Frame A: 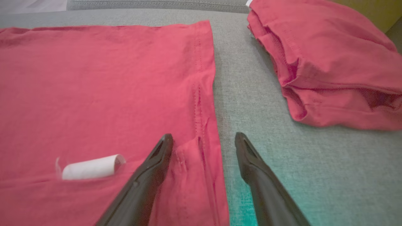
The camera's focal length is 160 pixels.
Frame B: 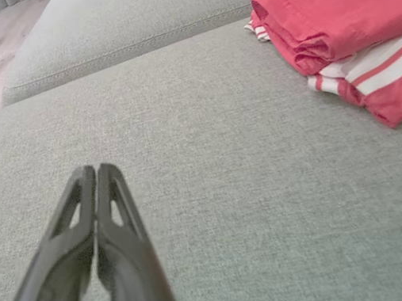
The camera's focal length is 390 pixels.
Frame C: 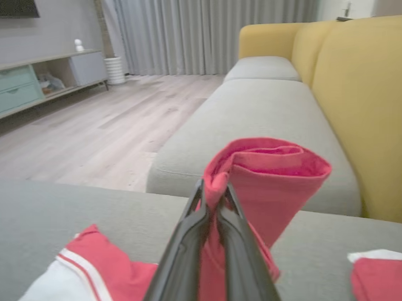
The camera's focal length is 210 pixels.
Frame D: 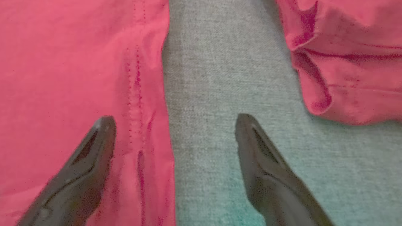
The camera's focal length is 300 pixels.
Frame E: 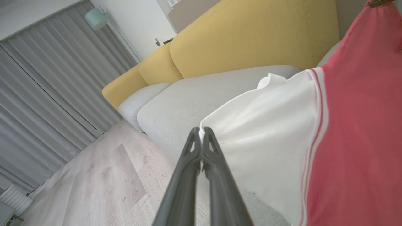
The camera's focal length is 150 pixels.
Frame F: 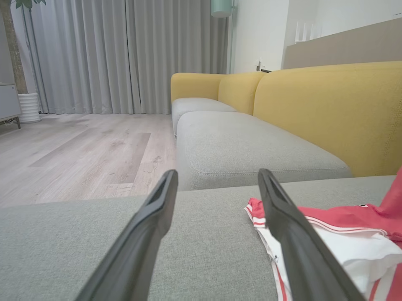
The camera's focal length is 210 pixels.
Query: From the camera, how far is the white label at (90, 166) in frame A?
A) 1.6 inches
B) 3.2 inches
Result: B
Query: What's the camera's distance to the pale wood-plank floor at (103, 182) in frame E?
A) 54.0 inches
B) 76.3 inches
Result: A
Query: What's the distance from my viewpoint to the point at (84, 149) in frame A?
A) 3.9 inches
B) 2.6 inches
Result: A
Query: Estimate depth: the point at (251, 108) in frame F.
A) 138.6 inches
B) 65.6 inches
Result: B
